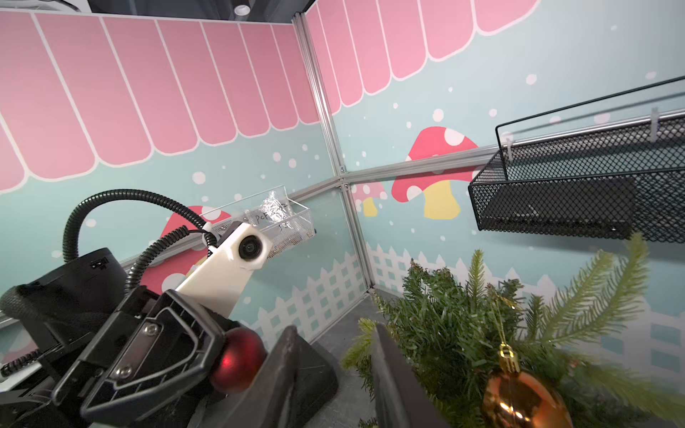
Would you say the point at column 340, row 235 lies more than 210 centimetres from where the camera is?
No.

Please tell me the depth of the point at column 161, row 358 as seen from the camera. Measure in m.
It's about 0.143 metres away.

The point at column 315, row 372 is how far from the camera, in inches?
Estimated at 22.6 inches.

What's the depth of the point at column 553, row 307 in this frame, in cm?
That's 19.8 centimetres.

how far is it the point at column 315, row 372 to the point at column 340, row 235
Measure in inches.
I get 18.2 inches.

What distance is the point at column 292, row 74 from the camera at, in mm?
About 820 millimetres.

